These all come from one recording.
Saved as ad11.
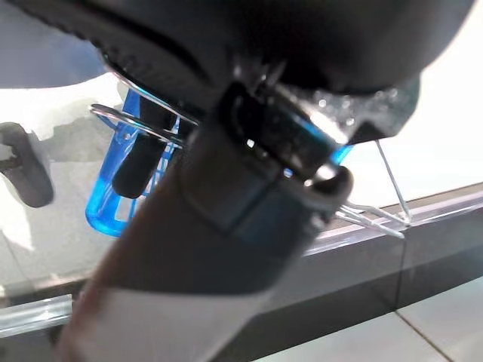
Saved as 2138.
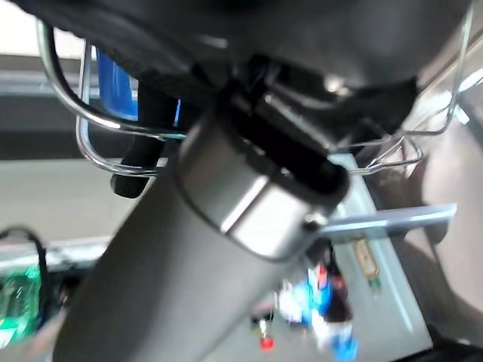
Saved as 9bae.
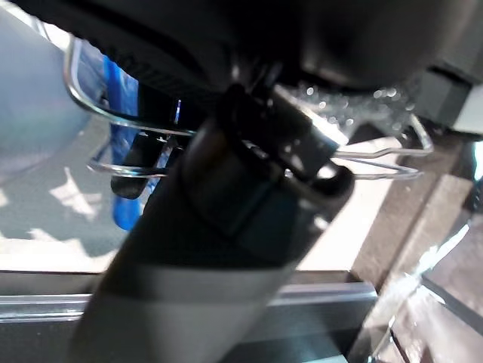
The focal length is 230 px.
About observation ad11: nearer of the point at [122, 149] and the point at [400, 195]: The point at [122, 149].
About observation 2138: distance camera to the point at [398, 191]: 101.4cm.
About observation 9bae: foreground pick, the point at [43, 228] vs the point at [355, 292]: The point at [43, 228].
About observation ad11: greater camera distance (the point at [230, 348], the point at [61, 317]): The point at [230, 348].
